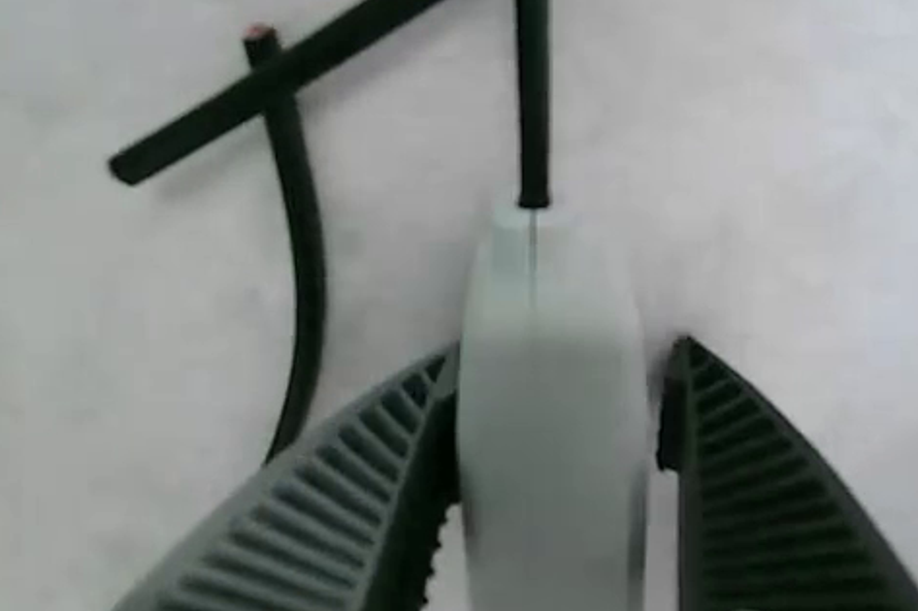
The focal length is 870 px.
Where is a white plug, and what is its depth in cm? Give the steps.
Position in the image: (554, 452)
Edge pixels: (459, 439), (649, 439)
Size in the image = 649 - 459 = 190 px
Physical size ≈ 2.3 cm
Distance = focal length × physical size / size in the image = 870 × 2.3 / 190 = 10.5 cm
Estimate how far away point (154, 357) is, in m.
0.123
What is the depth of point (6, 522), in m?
0.137
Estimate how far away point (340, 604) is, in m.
0.083
